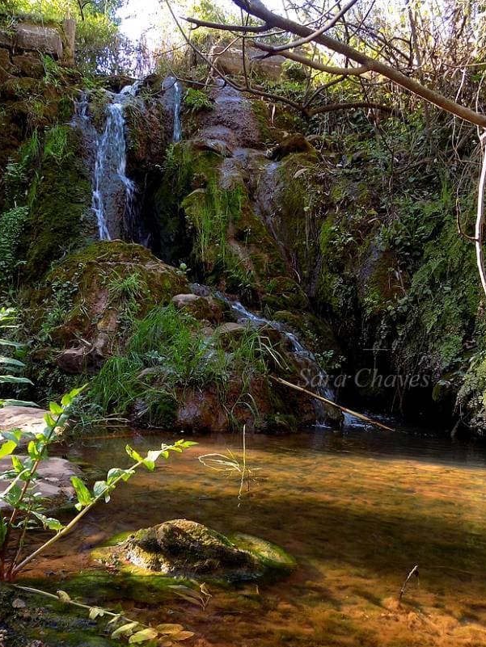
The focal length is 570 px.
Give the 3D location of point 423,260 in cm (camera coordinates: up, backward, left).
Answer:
(67, -646, -195)

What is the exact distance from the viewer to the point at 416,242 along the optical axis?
21.7 ft

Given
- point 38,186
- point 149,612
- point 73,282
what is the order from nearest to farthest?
1. point 149,612
2. point 73,282
3. point 38,186

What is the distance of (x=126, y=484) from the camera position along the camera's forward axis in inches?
109

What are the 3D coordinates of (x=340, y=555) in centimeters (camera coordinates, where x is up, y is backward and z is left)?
(-83, -199, -35)

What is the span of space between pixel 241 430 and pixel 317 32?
12.4ft

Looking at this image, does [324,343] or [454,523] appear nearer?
[454,523]

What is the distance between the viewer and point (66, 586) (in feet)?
5.10

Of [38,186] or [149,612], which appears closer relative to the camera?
[149,612]

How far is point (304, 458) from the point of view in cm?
379

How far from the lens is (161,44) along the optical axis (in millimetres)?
11936

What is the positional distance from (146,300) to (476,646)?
4.83 meters

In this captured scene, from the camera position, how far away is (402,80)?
5.71ft

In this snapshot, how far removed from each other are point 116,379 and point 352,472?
248cm

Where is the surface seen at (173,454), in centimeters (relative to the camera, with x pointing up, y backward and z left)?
(-88, -375, 47)

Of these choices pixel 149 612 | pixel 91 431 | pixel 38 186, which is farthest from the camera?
pixel 38 186

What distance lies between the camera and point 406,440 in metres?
4.98

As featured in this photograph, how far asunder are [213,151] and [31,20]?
4.38m

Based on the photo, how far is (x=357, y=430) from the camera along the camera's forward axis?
532 centimetres

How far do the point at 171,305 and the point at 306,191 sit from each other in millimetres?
2923

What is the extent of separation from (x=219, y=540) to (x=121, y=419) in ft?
10.1

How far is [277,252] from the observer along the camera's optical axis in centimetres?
745

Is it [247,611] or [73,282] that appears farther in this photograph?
[73,282]
